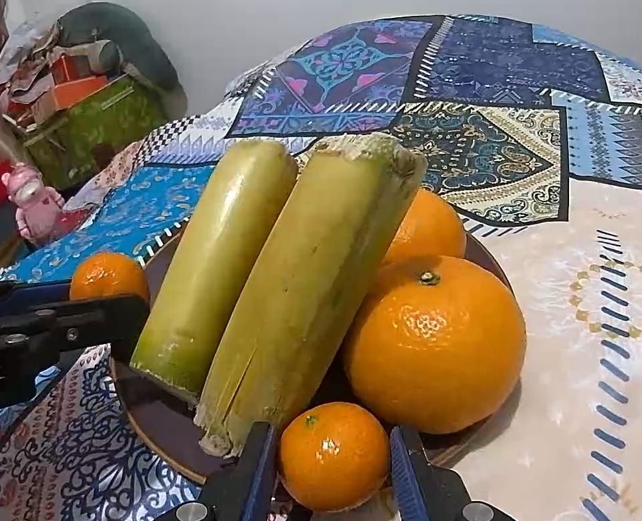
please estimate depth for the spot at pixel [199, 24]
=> 1.313 metres, roughly.
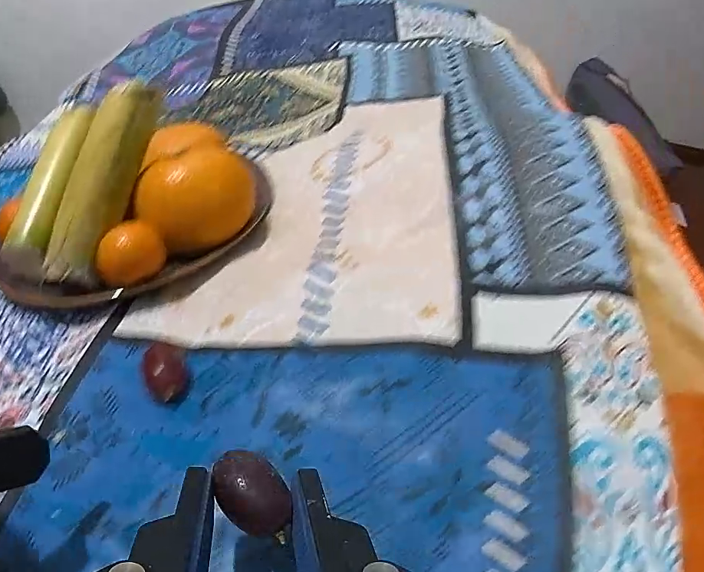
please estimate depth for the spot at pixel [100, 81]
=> 0.546 metres, roughly.
